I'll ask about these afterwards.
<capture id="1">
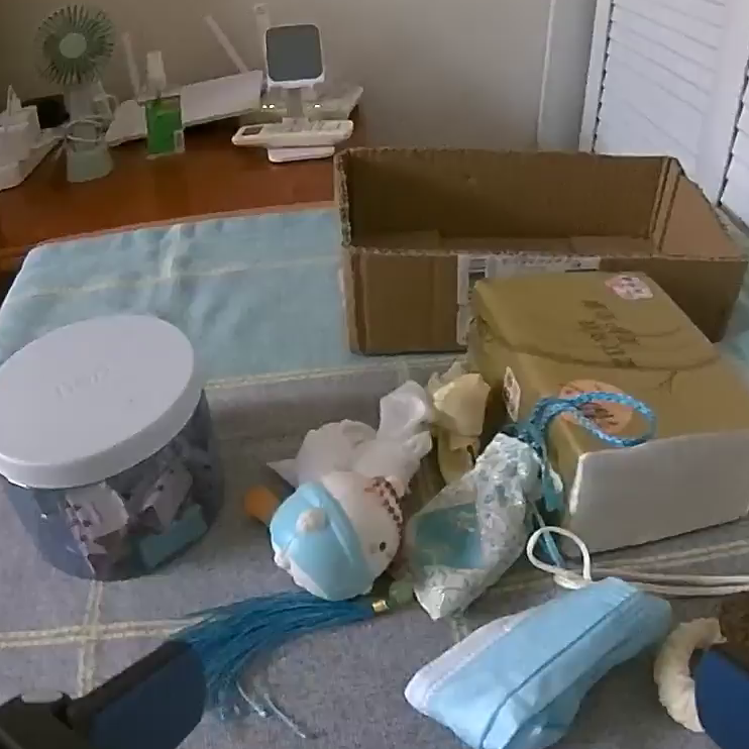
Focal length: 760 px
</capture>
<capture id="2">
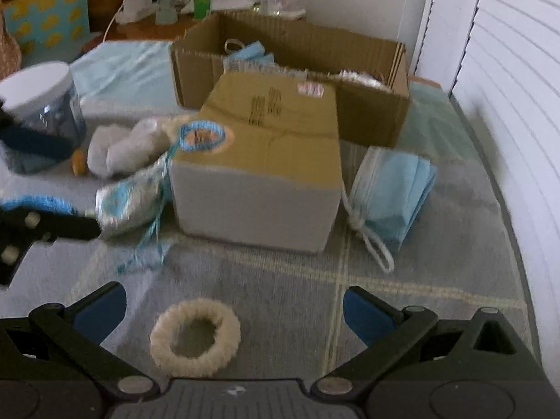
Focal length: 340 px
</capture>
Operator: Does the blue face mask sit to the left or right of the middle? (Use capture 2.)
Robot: right
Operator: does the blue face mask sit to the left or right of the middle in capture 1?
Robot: right
